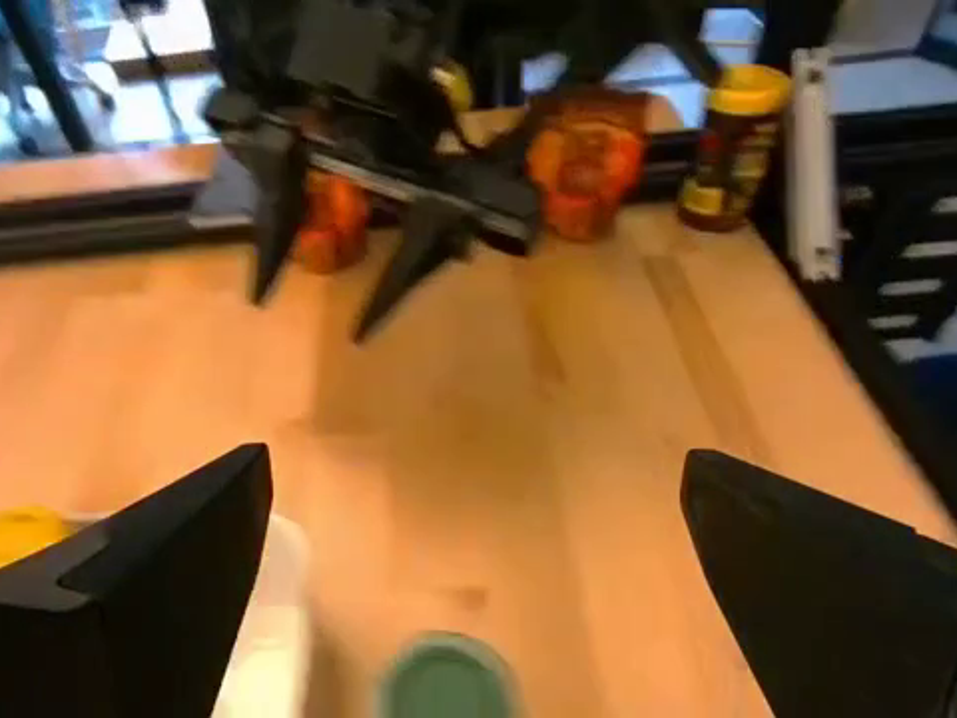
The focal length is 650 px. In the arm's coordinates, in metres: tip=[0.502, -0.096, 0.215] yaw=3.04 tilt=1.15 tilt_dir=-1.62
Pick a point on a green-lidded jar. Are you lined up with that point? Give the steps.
Green-lidded jar: at (447, 675)
Spot straight below the gripper: (475, 687)
Error right in the picture ≈ -0.007 m
Error up in the picture ≈ 0.003 m
Picture right, in the arm's axes = (cos(yaw), sin(yaw)) = (cos(3.04), sin(3.04)) = (-0.995, 0.101)
Picture up, in the arm's axes = (-sin(yaw), cos(yaw)) = (-0.101, -0.995)
Move = error right × picture right + error up × picture up = -0.007 × (-0.995, 0.101) + 0.003 × (-0.101, -0.995) = (0.007, -0.004) m
New position = tip + move = (0.502, -0.096) + (0.007, -0.004) = (0.509, -0.100) m
Length of the move = √(0.007² + (-0.004)²) = 0.008 m
Lined up (within 0.02 m)? 0.008 < 0.02, so yes
